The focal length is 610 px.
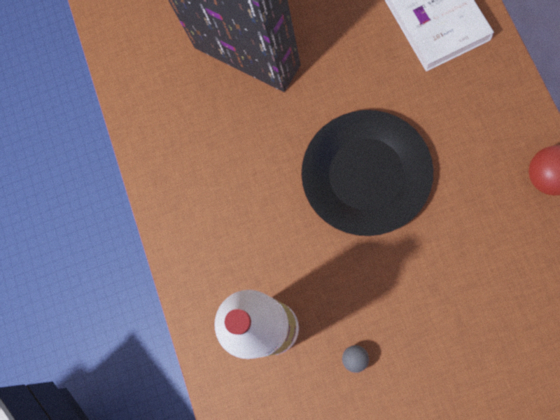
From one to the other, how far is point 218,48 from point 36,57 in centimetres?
145.0

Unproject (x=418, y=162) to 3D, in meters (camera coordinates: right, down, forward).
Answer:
(0.234, -0.080, 1.035)

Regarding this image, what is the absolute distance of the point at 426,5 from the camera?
1.075 metres

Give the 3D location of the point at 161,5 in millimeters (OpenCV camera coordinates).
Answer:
(-228, -393, 1173)

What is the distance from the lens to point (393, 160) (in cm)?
104.9

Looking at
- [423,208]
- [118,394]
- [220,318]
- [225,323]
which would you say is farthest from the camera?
[118,394]

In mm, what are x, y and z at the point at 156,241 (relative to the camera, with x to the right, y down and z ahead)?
(-217, 55, 1075)

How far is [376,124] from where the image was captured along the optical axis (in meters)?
1.058

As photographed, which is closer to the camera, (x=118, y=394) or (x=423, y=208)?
(x=423, y=208)

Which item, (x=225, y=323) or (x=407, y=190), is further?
(x=407, y=190)

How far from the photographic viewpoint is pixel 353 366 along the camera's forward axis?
37.45 inches

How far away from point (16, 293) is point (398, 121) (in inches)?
61.43

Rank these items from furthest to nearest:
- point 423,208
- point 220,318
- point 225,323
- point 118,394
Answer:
point 118,394
point 423,208
point 220,318
point 225,323

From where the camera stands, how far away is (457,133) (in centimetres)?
104.9

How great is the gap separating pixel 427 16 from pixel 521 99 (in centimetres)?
21.8

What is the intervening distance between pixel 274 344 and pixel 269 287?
0.255m

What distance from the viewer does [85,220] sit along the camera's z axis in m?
2.096

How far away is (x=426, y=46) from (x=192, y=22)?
40.2 cm

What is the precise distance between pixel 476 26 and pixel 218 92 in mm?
468

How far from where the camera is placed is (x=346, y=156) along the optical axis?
106.1 centimetres

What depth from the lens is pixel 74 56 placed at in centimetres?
223.6

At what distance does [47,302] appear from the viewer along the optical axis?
2.051 m

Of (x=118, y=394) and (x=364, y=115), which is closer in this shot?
(x=364, y=115)
